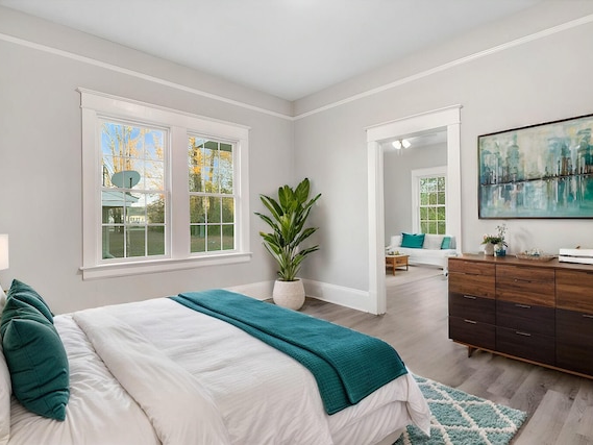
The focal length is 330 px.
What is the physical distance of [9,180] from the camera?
9.67ft

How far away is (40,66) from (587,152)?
4938 mm

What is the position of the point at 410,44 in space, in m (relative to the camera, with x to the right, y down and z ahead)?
(1.26, -1.98, 3.73)

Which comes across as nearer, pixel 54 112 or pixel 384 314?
pixel 54 112

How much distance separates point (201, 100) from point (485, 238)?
3.69m

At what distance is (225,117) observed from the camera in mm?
4562

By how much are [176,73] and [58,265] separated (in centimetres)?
258

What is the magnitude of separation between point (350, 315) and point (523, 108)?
290 centimetres

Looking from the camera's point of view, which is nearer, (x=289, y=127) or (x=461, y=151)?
(x=461, y=151)

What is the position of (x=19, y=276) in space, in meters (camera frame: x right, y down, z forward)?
(-2.58, 0.50, 3.00)

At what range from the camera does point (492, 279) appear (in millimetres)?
2921

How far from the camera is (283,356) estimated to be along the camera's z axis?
1576mm

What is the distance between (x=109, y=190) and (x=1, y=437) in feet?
10.1

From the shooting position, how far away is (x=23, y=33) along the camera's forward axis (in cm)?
301

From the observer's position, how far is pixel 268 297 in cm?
504

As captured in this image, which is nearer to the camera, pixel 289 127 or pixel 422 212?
pixel 289 127

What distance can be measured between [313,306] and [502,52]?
3.64 meters

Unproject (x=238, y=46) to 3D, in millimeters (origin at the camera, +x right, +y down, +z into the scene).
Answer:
(-653, -1960, 3669)

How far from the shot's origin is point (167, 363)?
1.41 metres

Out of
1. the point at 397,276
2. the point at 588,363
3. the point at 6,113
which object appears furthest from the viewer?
the point at 397,276

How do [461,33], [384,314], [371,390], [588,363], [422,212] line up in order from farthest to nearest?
[422,212] → [384,314] → [461,33] → [588,363] → [371,390]

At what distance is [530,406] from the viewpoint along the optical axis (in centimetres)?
225

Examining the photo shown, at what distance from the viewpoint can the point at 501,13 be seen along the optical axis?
3.19 metres
